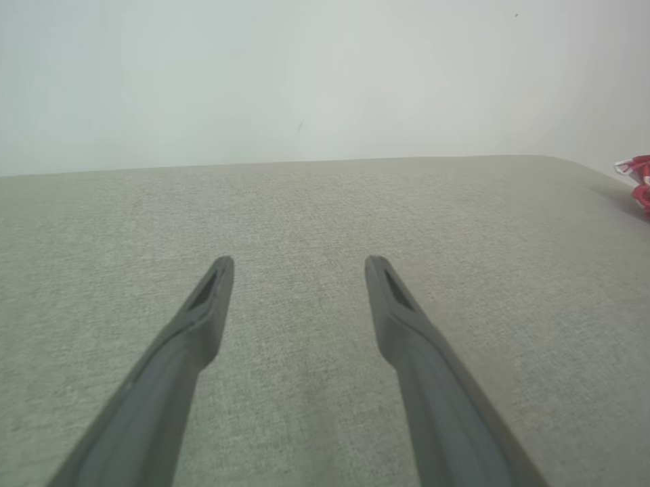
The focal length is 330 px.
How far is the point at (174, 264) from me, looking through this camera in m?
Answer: 0.197 metres
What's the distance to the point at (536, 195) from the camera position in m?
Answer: 0.376 metres
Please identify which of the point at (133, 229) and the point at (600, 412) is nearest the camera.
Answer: The point at (600, 412)
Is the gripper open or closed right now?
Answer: The gripper is open, with a clear gap between its two fingers.
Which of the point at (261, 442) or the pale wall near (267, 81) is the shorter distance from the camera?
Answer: The point at (261, 442)
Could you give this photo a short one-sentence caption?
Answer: Two gray gripper fingers reach over a mostly empty gray-beige surface, with a red and white object at the right edge.
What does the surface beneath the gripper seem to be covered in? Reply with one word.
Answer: Fabric
